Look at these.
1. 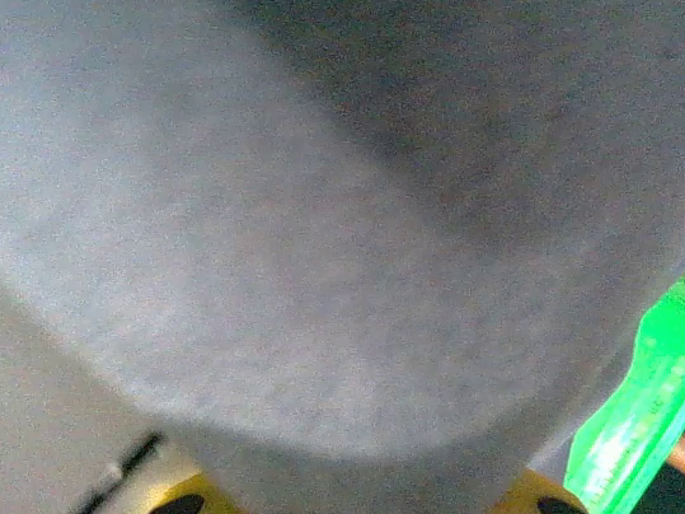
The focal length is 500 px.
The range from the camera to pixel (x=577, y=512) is 2.4 inches.
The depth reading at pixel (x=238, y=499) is 2.5 inches.
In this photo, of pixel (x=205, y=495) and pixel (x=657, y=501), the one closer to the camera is pixel (x=205, y=495).
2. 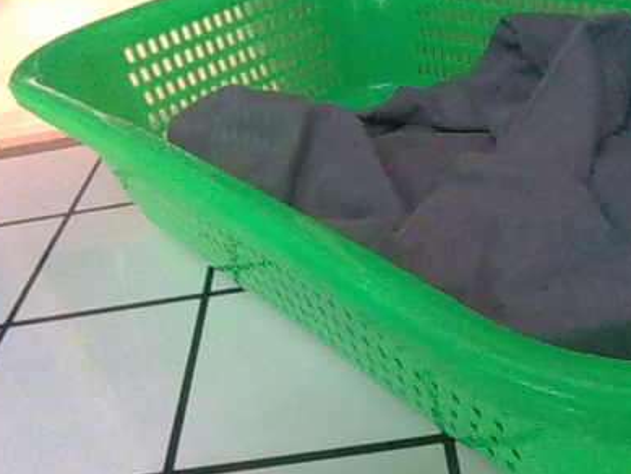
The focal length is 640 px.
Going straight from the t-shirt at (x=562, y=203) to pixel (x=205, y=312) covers 6.4 inches.
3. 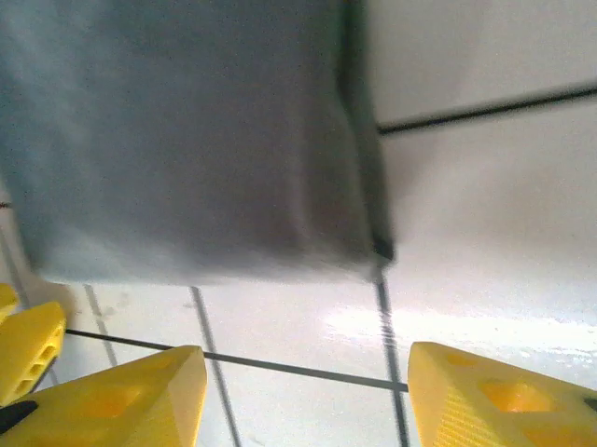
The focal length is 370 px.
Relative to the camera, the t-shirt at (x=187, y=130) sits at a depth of 5.3 inches.
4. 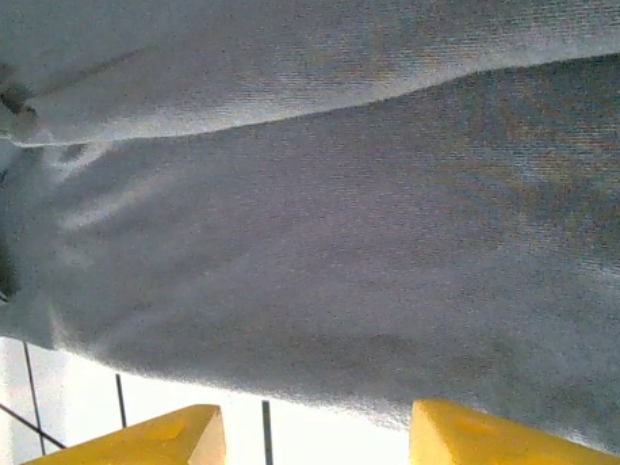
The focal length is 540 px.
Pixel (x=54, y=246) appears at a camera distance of 10.4 inches.
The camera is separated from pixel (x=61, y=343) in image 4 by 10.7 inches.
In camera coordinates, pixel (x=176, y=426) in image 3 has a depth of 3.0 inches.
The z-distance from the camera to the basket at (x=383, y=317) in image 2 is 5.3 inches.
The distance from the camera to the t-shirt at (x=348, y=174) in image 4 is 6.2 inches.
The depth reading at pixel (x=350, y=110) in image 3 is 4.8 inches.
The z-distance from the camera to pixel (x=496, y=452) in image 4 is 2.8 inches.
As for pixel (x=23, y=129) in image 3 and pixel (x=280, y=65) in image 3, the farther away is pixel (x=23, y=129) in image 3.
